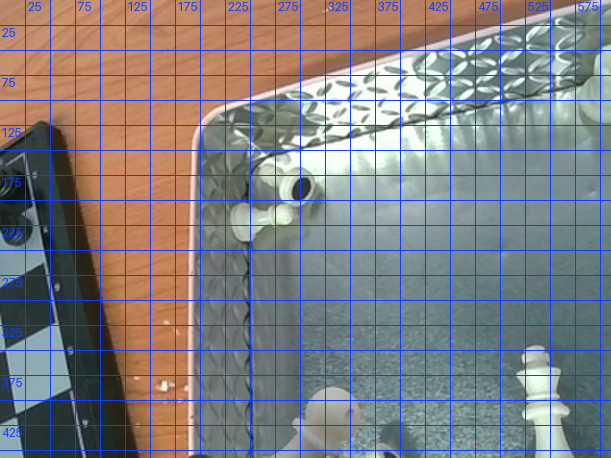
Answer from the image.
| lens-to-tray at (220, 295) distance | 223 mm. |
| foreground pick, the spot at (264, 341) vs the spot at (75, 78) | The spot at (264, 341). |
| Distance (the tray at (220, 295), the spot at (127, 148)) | 116 mm. |
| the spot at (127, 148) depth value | 301 mm. |
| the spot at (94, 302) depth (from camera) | 273 mm. |
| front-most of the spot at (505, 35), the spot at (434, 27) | The spot at (505, 35). |
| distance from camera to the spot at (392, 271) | 230 mm. |
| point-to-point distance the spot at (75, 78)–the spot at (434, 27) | 191 mm. |
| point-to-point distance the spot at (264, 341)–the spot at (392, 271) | 57 mm. |
